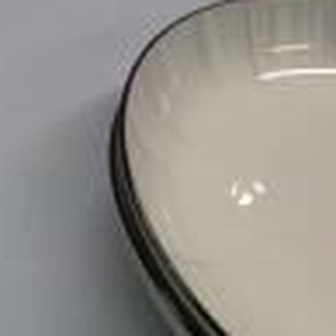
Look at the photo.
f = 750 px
[request] Is point (137, 19) less than 8 inches away from where the picture was taken?
[reply] no
[request] How far away from the viewer does point (254, 275) sit?
[reply] 8.6 inches
[request] Would you say point (74, 323) lies more than 5 inches from where the camera is?
[reply] yes
[request] How far are point (264, 22) and point (137, 19) from each other?
[reply] 2.6 inches
[request] Which one is farther, camera-wise: point (272, 195) or point (330, 102)?
[reply] point (330, 102)
[request] What's the camera depth reading for point (264, 22)?
[reply] 10.7 inches
